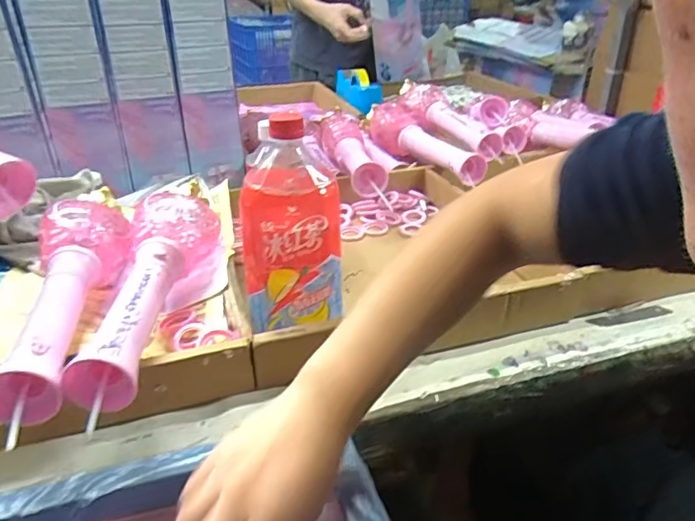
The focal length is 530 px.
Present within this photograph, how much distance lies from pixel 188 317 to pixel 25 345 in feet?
0.503

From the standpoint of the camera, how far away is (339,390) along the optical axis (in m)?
0.341

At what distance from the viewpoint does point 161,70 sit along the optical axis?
75.5cm

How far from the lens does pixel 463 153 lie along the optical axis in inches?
31.47

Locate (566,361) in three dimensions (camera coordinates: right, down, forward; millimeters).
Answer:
(212, 98, 508)

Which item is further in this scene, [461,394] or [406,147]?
[406,147]

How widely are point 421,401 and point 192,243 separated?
0.276m

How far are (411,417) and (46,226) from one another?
40.2 cm

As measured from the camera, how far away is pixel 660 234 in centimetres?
32.1

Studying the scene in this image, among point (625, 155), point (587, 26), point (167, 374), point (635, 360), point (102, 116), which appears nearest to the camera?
point (625, 155)

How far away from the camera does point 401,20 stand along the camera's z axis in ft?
4.645

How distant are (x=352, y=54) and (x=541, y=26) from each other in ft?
1.961

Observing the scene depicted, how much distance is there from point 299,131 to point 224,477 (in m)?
0.272

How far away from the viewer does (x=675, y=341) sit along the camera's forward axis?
1.768ft

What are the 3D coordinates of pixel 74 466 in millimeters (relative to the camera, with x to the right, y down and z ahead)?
(-210, 159, 405)

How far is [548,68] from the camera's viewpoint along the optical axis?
1450mm

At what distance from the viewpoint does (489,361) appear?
51.0cm

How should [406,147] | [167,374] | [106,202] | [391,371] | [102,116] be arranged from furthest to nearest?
[406,147] → [102,116] → [106,202] → [167,374] → [391,371]

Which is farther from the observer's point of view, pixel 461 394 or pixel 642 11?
pixel 642 11

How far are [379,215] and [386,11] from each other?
862mm

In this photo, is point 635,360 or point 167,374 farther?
point 635,360

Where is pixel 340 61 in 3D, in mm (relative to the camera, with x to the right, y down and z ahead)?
(-20, -588, 1549)

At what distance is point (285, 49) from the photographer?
258.9 centimetres
